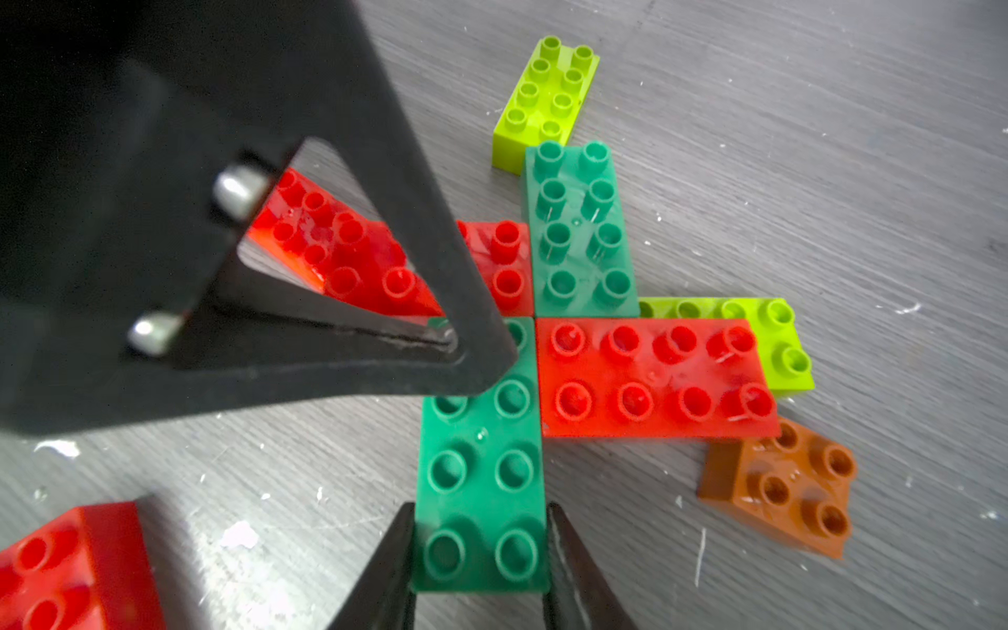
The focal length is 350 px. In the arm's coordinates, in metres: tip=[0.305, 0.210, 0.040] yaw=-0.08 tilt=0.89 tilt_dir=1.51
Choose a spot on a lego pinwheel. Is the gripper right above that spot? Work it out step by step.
Lego pinwheel: at (544, 326)
Going straight down, the gripper lands at: (487, 519)
Gap right in the picture ≈ 0.016 m
Gap up in the picture ≈ 0.046 m
Picture right, in the arm's axes = (cos(yaw), sin(yaw)) = (cos(-0.08), sin(-0.08)) = (0.997, -0.080)
Picture up, in the arm's axes = (-sin(yaw), cos(yaw)) = (0.080, 0.997)
Move = gap right · picture right + gap up · picture up = 0.016 · (0.997, -0.080) + 0.046 · (0.080, 0.997) = (0.020, 0.045) m
Goal = tip + move = (0.305, 0.210) + (0.020, 0.045) = (0.325, 0.255) m
Distance to move = √(0.020² + 0.045²) = 0.049 m
Lined up (within 0.02 m)? 0.049 ≥ 0.02, so no
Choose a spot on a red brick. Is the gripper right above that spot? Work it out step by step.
Red brick: at (72, 568)
Going straight down, the gripper lands at: (487, 519)
Gap right in the picture ≈ -0.117 m
Gap up in the picture ≈ -0.013 m
Picture right, in the arm's axes = (cos(yaw), sin(yaw)) = (cos(-0.08), sin(-0.08)) = (0.997, -0.080)
Picture up, in the arm's axes = (-sin(yaw), cos(yaw)) = (0.080, 0.997)
Move = gap right · picture right + gap up · picture up = -0.117 · (0.997, -0.080) + (-0.013) · (0.080, 0.997) = (-0.118, -0.004) m
Goal = tip + move = (0.305, 0.210) + (-0.118, -0.004) = (0.187, 0.206) m
Distance to move = √((-0.118)² + (-0.004)²) = 0.118 m
Lined up (within 0.02 m)? 0.118 ≥ 0.02, so no
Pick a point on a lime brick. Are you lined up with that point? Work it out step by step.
Lime brick: at (780, 337)
Going straight down, the gripper lands at: (487, 519)
Gap right in the picture ≈ 0.099 m
Gap up in the picture ≈ 0.051 m
Picture right, in the arm's axes = (cos(yaw), sin(yaw)) = (cos(-0.08), sin(-0.08)) = (0.997, -0.080)
Picture up, in the arm's axes = (-sin(yaw), cos(yaw)) = (0.080, 0.997)
Move = gap right · picture right + gap up · picture up = 0.099 · (0.997, -0.080) + 0.051 · (0.080, 0.997) = (0.103, 0.043) m
Goal = tip + move = (0.305, 0.210) + (0.103, 0.043) = (0.408, 0.253) m
Distance to move = √(0.103² + 0.043²) = 0.112 m
Lined up (within 0.02 m)? 0.112 ≥ 0.02, so no
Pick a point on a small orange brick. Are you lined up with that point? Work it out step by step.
Small orange brick: at (780, 486)
Going straight down, the gripper lands at: (487, 519)
Gap right in the picture ≈ 0.087 m
Gap up in the picture ≈ 0.008 m
Picture right, in the arm's axes = (cos(yaw), sin(yaw)) = (cos(-0.08), sin(-0.08)) = (0.997, -0.080)
Picture up, in the arm's axes = (-sin(yaw), cos(yaw)) = (0.080, 0.997)
Move = gap right · picture right + gap up · picture up = 0.087 · (0.997, -0.080) + 0.008 · (0.080, 0.997) = (0.087, 0.001) m
Goal = tip + move = (0.305, 0.210) + (0.087, 0.001) = (0.392, 0.211) m
Distance to move = √(0.087² + 0.001²) = 0.087 m
Lined up (within 0.02 m)? 0.087 ≥ 0.02, so no
